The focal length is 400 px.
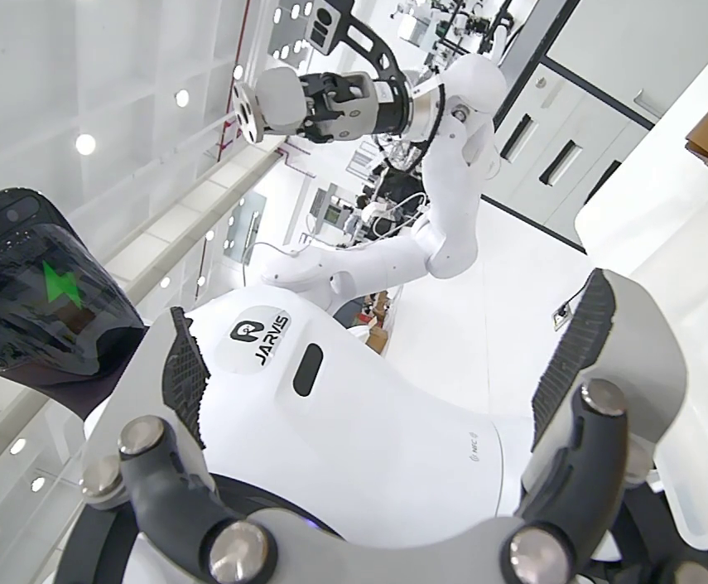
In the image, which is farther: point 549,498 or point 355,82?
point 355,82

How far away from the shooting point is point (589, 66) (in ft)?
2.66

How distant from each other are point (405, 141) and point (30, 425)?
16.175 ft

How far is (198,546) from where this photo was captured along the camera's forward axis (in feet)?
0.20

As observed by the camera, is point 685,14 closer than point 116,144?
Yes

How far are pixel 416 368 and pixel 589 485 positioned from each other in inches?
161.07

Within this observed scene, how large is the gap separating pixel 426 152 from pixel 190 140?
227.90 inches

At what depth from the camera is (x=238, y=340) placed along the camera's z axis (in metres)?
0.43

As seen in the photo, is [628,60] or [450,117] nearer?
[450,117]

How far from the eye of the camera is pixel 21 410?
384.0cm

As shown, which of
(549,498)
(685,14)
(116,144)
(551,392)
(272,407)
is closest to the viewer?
(549,498)

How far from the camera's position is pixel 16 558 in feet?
13.85

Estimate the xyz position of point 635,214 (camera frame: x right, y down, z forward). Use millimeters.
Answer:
(499, -138, 651)

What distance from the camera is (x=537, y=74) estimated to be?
83.9 cm

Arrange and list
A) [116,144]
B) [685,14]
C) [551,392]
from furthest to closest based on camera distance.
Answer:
[116,144] > [685,14] > [551,392]

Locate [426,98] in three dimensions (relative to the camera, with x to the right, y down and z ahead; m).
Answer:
(0.075, -0.209, 0.420)

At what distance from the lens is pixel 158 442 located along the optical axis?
0.274 feet

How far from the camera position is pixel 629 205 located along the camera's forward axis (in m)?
0.68

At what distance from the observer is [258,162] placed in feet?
19.82

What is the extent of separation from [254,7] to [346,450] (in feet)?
21.45

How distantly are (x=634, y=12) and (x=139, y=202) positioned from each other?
5.51m

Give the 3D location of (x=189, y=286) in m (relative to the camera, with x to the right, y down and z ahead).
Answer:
(-2.525, -0.075, 6.279)

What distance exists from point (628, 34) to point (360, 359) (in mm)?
899
